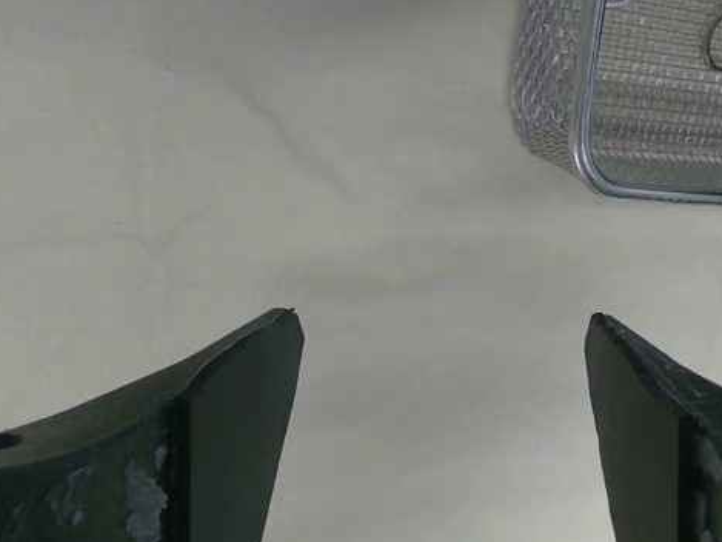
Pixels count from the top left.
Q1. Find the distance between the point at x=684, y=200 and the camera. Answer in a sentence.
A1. Relative to the camera, the point at x=684, y=200 sits at a depth of 24.0 centimetres.

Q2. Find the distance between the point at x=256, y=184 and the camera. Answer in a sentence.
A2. Relative to the camera, the point at x=256, y=184 sits at a depth of 27.0 centimetres.

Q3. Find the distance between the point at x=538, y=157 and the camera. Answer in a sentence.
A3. Relative to the camera, the point at x=538, y=157 sits at a depth of 29.3 centimetres.

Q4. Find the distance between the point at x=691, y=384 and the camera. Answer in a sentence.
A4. Relative to the camera, the point at x=691, y=384 sits at a depth of 9.4 centimetres.

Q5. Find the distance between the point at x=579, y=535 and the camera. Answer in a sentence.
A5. Relative to the camera, the point at x=579, y=535 sits at a depth of 39.3 centimetres.

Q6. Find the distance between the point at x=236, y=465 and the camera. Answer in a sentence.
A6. Relative to the camera, the point at x=236, y=465 sits at a depth of 11.4 centimetres.

